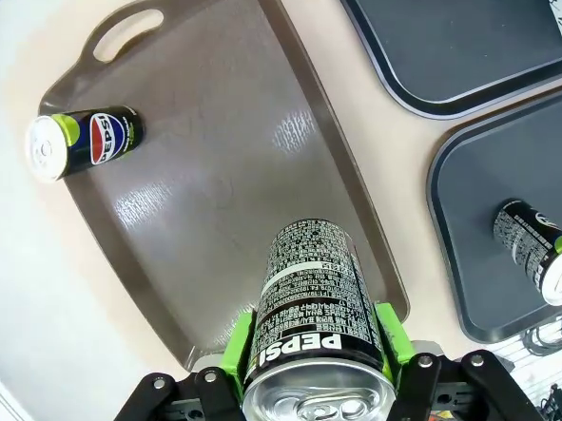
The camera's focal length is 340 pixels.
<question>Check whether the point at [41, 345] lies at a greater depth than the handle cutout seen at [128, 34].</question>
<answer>yes</answer>
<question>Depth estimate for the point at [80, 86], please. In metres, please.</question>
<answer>approximately 0.313 m</answer>
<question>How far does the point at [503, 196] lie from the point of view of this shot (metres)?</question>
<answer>approximately 0.297 m</answer>
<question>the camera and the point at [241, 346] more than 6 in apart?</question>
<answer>no</answer>
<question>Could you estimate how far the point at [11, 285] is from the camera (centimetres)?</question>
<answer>approximately 44.6 cm</answer>
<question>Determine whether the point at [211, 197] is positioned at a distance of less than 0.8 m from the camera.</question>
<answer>yes</answer>
